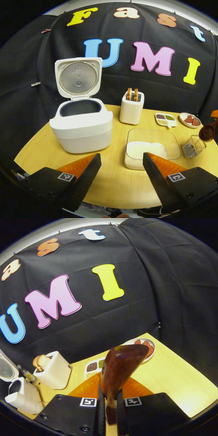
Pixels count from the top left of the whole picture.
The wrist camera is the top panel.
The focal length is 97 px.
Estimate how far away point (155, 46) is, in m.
0.569
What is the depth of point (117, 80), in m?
0.749
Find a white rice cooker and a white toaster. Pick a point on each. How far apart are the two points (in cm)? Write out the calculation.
White rice cooker: pixel (81, 129), depth ≈ 27.3 cm
White toaster: pixel (132, 107), depth ≈ 51.7 cm
Gap across the image ≈ 20.1 cm
Depth gap = 51.7 − 27.3 = 24.4 cm
Total distance = √(gap across the image² + depth gap²) = √(20.1² + 24.4²) = 31.6 cm
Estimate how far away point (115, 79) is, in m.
0.749
